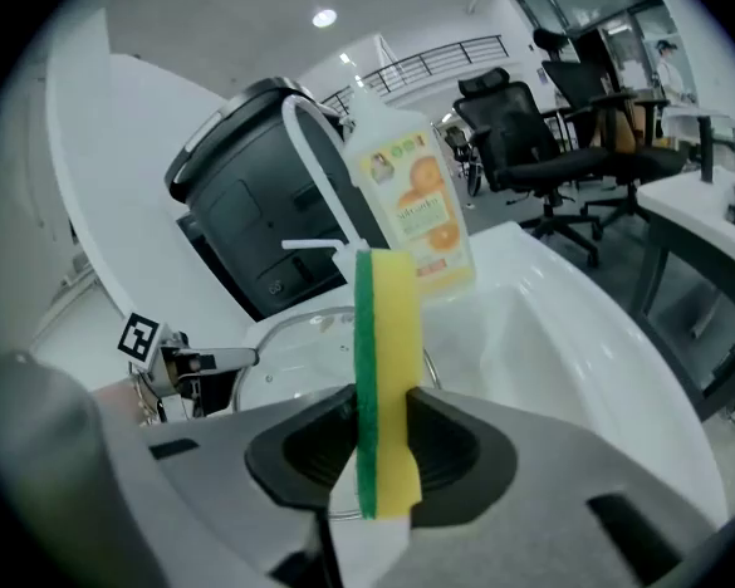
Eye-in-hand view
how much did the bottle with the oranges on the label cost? Can't tell its price from the photo.
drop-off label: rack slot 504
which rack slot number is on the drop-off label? slot 504
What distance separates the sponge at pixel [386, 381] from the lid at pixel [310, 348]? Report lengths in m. 0.299 metres
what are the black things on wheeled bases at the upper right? office chairs
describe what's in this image A gripper holds a sponge over a white sink with a glass lid in it, with a faucet, a bottle with oranges on its label, a dark bin and office chairs beyond.
